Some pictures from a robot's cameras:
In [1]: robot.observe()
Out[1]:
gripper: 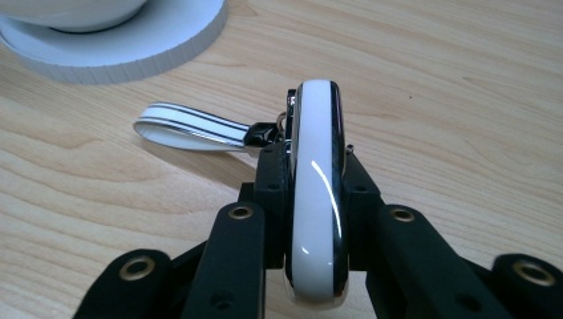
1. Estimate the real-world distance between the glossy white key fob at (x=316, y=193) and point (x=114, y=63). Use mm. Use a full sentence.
The straight-line distance between the glossy white key fob at (x=316, y=193) and point (x=114, y=63) is 173 mm.
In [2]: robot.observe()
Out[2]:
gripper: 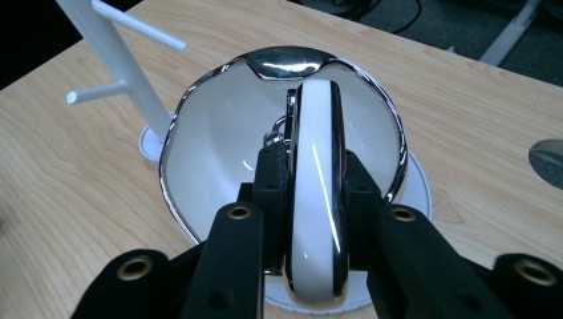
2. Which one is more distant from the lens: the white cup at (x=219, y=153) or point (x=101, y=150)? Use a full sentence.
As for the white cup at (x=219, y=153) and point (x=101, y=150), the farther away is point (x=101, y=150).
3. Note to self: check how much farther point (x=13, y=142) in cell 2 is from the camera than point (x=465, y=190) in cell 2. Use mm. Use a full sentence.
From the camera, point (x=13, y=142) in cell 2 is more distant than point (x=465, y=190) in cell 2 by 88 mm.
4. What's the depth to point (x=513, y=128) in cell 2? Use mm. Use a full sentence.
The distance from the camera to point (x=513, y=128) in cell 2 comes out to 246 mm.
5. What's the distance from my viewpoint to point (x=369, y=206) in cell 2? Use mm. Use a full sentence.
The camera sees point (x=369, y=206) in cell 2 at a depth of 78 mm.
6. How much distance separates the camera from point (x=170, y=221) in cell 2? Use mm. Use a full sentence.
By my estimate, point (x=170, y=221) in cell 2 is 237 mm from the camera.
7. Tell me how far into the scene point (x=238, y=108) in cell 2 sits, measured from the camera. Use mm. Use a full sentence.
From the lens, point (x=238, y=108) in cell 2 is about 201 mm away.
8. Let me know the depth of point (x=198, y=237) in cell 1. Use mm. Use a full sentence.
Along the camera's viewing axis, point (x=198, y=237) in cell 1 is 144 mm out.
